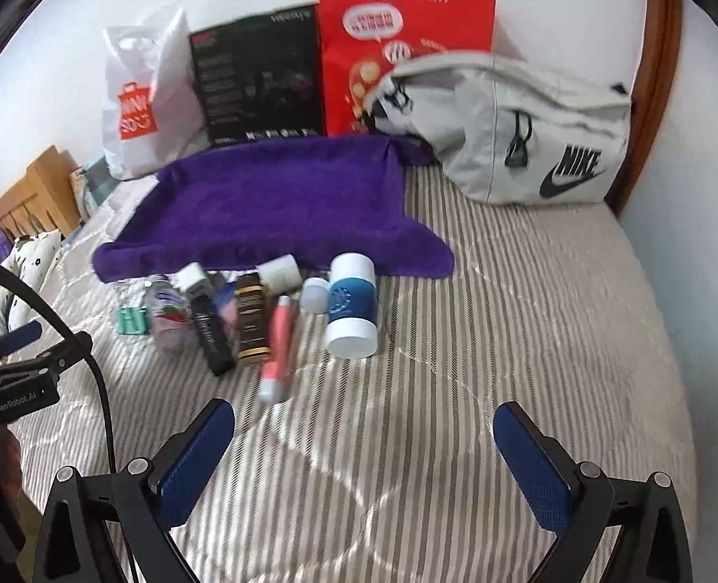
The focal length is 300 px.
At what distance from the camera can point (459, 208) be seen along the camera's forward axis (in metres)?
0.33

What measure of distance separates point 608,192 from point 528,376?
0.55 metres

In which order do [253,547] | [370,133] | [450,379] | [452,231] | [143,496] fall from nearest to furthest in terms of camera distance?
1. [143,496]
2. [253,547]
3. [450,379]
4. [452,231]
5. [370,133]

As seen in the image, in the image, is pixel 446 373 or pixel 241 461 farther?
pixel 446 373

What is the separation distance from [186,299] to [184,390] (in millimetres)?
85

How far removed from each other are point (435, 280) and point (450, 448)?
0.15m

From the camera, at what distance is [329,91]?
0.37 m

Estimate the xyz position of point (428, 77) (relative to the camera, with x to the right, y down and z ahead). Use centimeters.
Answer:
(7.6, -24.4, 27.5)

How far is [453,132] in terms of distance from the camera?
0.978ft

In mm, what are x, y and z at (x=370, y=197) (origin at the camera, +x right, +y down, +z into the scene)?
(13, -107, 336)

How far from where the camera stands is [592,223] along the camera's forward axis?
0.33m

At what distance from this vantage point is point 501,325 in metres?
0.23

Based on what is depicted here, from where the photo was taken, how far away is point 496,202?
1.069ft

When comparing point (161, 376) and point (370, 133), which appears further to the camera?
point (370, 133)

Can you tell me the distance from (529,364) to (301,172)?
0.35m

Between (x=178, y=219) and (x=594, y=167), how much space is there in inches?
21.62

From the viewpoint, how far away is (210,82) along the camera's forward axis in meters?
0.36

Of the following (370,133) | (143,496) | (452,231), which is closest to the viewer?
(143,496)

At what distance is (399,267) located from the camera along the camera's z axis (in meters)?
0.26

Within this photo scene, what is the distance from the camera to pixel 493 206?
33.9cm

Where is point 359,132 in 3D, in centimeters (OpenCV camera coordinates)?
(-0.1, -24.0, 41.4)

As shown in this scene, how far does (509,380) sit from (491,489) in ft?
0.28

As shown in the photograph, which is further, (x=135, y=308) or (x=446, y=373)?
(x=135, y=308)
